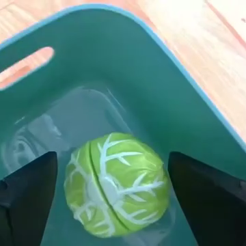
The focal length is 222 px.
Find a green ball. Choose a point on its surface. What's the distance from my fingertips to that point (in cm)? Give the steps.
Where the fingertips would meet: at (115, 163), depth ≈ 11.0 cm
Green ball: at (118, 184), depth ≈ 9.8 cm
Forward = object depth − fingertip depth = 9.8 − 11.0 = -1.2 cm
Right of the fingertips ≈ 0.0 cm
Down from the fingertips ≈ 0.7 cm
Total distance = √(forward² + right² + down²) = √((-1.2)² + 0.0² + 0.7²) = 1.4 cm
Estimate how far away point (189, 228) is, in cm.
13.4
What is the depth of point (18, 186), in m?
0.070
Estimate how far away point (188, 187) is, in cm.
8.9
